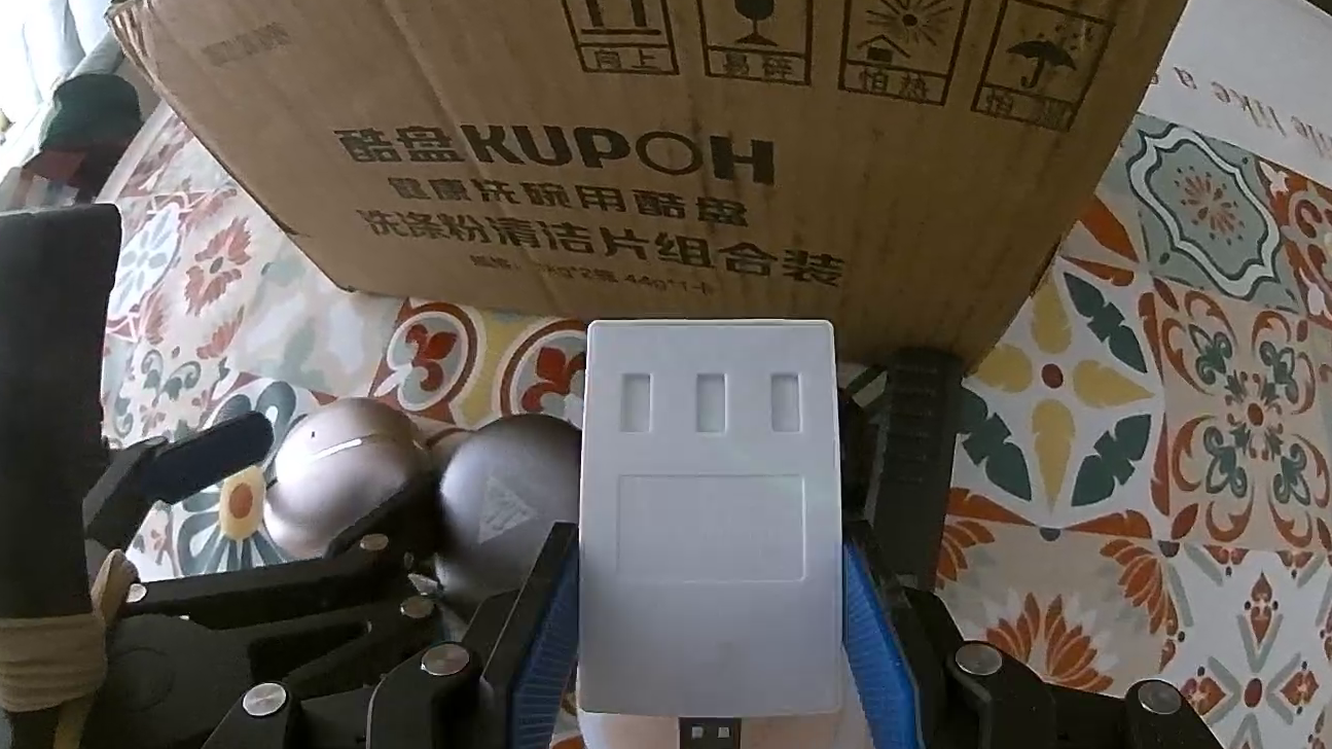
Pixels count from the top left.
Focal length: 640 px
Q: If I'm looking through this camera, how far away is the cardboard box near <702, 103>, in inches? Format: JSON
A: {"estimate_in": 4.0}
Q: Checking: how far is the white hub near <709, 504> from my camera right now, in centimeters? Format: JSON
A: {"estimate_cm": 11.0}
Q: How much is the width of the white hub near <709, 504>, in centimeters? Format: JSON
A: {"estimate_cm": 4.6}
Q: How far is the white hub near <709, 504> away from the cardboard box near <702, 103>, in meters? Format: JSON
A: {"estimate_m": 0.069}
